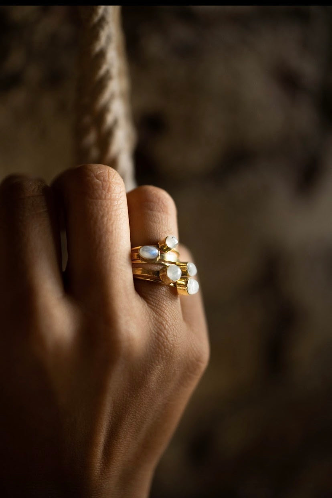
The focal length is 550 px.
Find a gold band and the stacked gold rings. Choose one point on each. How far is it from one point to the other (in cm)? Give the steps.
Gold band: pixel (178, 285), depth ~ 17.1 cm
Stacked gold rings: pixel (164, 266), depth ~ 16.8 cm
Difference in the image plane ~ 0.7 cm
Depth difference = 17.1 - 16.8 = 0.3 cm
Distance = sqrt(difference in the image plane**2 + depth difference**2) = sqrt(0.7**2 + 0.3**2) = 0.8 cm
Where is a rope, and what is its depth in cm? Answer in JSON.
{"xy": [104, 93], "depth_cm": 19.1}
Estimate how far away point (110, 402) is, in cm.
16.4
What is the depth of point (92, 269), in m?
0.162
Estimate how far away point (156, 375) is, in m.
0.172
